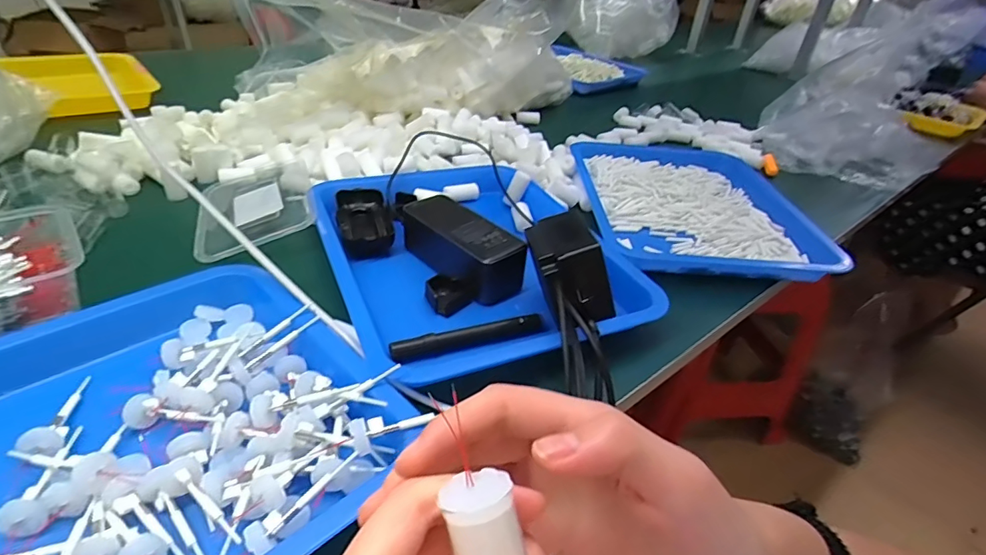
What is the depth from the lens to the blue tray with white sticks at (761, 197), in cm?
64.9
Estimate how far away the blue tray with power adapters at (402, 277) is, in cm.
47.9
